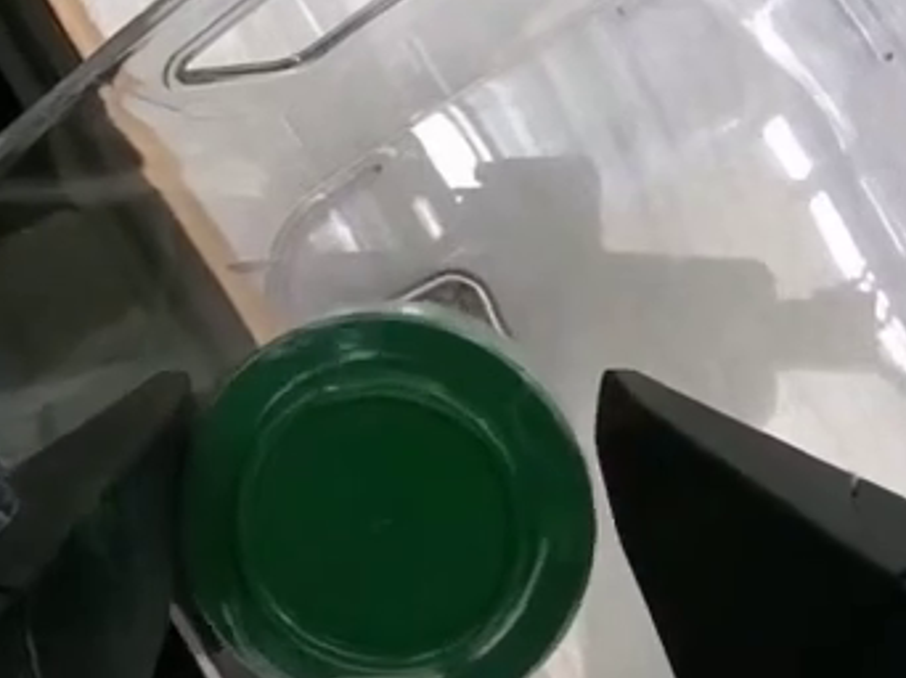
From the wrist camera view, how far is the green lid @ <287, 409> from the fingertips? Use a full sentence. The gap between the jaw tips and the green lid @ <287, 409> is about 0.026 metres.
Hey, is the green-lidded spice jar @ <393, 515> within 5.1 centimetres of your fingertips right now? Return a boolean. true
